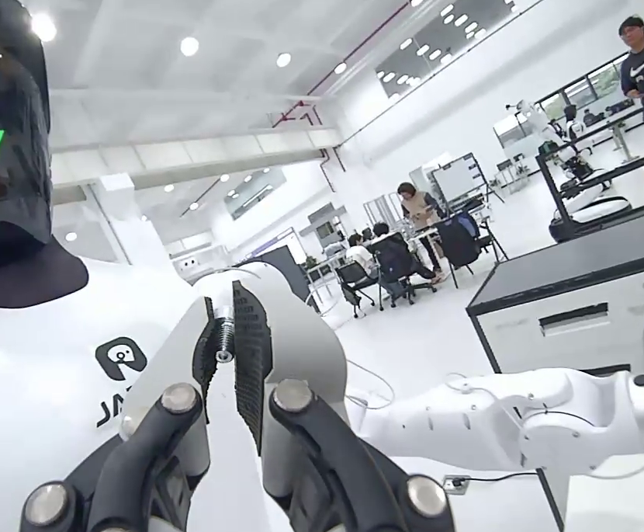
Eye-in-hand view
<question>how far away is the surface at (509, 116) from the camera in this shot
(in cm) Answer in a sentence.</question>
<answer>In this image, the depth of the surface at (509, 116) is roughly 515.6 cm.</answer>
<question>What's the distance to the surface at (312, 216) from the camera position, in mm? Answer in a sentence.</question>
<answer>The range from the camera to the surface at (312, 216) is 6237 mm.</answer>
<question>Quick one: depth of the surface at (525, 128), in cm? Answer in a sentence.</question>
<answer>From the lens, the surface at (525, 128) is about 503.6 cm away.</answer>
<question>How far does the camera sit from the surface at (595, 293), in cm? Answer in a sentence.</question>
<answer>In this image, the depth of the surface at (595, 293) is roughly 71.3 cm.</answer>
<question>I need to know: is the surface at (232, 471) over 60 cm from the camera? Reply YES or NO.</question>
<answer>NO</answer>
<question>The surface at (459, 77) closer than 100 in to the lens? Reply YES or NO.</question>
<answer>NO</answer>
